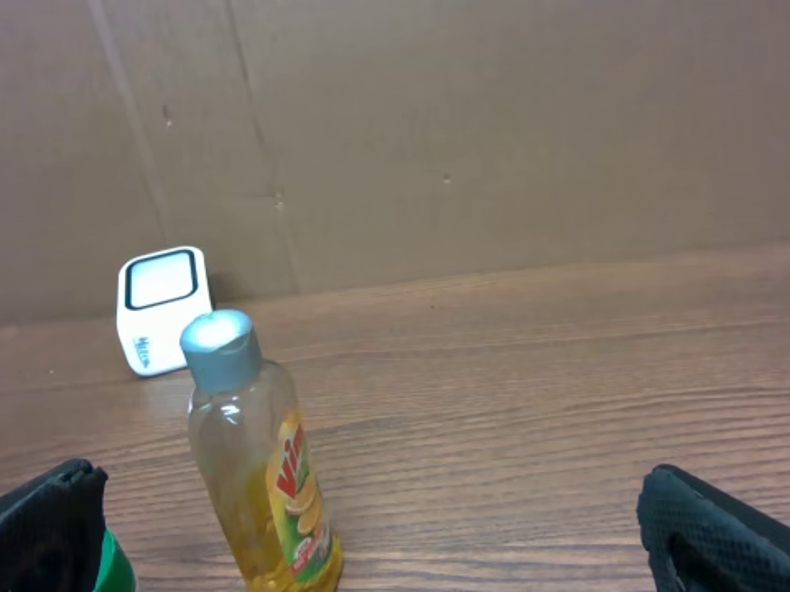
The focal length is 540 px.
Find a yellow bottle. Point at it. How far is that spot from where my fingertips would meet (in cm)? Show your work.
Where the fingertips would meet: at (384, 489), depth: about 9.5 cm
Yellow bottle: at (246, 418), depth: about 22.8 cm
Forward = object depth - fingertip depth = 22.8 - 9.5 = 13.3 cm
Right of the fingertips: about -5.9 cm
Down from the fingertips: about 1.8 cm
Total distance = sqrt(forward^2 + right^2 + down^2) = sqrt(13.3^2 + (-5.9)^2 + 1.8^2) = 14.7 cm
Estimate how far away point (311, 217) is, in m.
0.624
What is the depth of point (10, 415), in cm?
50.2
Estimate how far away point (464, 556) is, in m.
0.293
